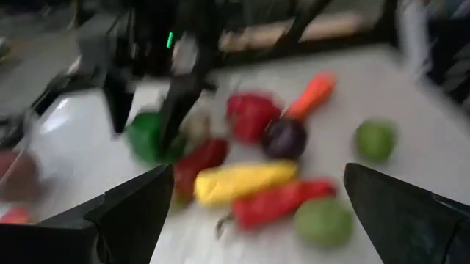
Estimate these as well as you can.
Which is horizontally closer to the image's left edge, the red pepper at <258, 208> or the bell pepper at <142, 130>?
The bell pepper
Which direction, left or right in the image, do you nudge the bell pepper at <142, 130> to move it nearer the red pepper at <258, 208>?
Right
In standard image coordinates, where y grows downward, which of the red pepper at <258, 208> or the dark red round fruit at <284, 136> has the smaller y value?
The dark red round fruit
